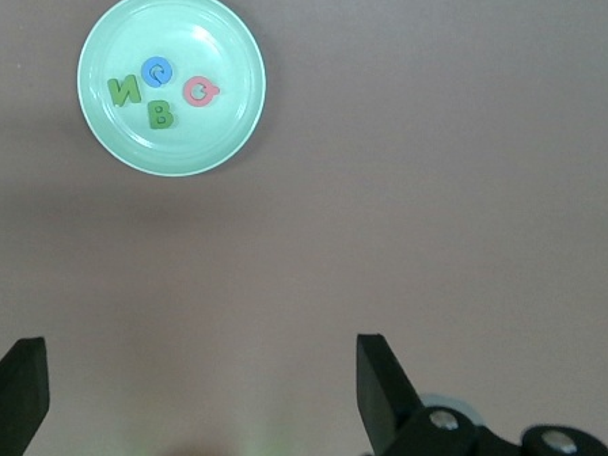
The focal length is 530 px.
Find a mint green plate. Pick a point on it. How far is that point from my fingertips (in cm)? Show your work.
Where the fingertips would meet: pixel (201, 345), depth ≈ 16.4 cm
Mint green plate: pixel (171, 78), depth ≈ 57.2 cm
Ahead = object depth − fingertip depth = 57.2 − 16.4 = 40.8 cm
Right of the fingertips ≈ -6.0 cm
Down from the fingertips ≈ -14.3 cm
Distance = √(ahead² + right² + down²) = √(40.8² + (-6.0)² + (-14.3)²) = 43.6 cm
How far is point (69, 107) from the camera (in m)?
0.585
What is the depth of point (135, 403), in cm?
65.9
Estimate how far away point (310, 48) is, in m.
0.568
